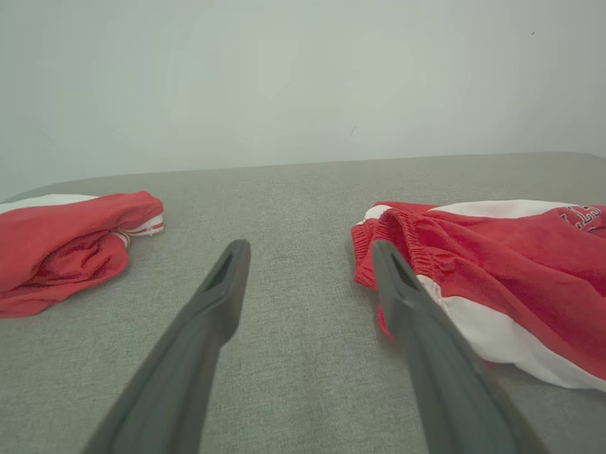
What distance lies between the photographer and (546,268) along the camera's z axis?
7.70 inches

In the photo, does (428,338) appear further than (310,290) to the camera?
No

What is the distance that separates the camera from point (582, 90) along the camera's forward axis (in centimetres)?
72.3

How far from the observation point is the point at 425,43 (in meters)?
0.592

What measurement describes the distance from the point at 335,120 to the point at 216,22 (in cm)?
28.0

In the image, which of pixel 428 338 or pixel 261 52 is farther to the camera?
pixel 261 52

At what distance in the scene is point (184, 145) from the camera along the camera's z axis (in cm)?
59.7

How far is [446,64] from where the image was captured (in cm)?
62.3

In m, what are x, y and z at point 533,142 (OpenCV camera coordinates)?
(0.584, -0.216, 0.773)

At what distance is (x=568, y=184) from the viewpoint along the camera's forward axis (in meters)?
0.422

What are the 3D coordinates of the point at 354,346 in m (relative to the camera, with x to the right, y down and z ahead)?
(0.034, 0.079, 0.208)

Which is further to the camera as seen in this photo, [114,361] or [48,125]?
[48,125]

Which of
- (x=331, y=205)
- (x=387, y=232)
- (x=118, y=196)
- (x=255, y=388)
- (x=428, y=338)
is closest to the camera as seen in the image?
(x=428, y=338)

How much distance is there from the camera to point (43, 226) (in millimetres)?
225

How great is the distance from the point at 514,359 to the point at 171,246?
0.274 metres

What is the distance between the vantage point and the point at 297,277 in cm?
25.2

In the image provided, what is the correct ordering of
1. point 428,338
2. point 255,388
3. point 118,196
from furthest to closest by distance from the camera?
1. point 118,196
2. point 255,388
3. point 428,338

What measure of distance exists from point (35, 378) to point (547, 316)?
327mm

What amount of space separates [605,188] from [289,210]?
445 millimetres

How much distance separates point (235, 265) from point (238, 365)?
0.132 m

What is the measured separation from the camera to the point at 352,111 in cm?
63.3

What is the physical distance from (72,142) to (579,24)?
1.072m

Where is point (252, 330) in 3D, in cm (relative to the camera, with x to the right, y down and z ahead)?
(-3.5, 7.1, 21.4)
